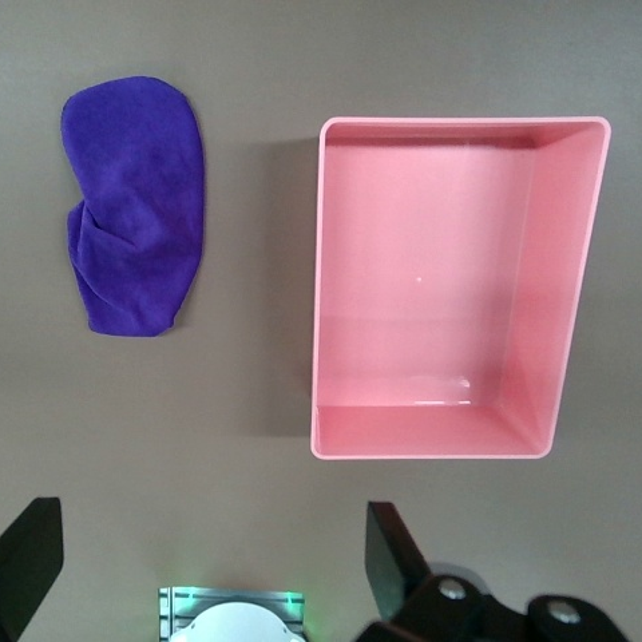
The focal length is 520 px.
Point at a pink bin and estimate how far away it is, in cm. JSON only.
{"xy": [456, 220], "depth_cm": 54.1}
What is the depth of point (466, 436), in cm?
54.6
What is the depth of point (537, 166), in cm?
52.2
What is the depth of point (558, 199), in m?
0.487
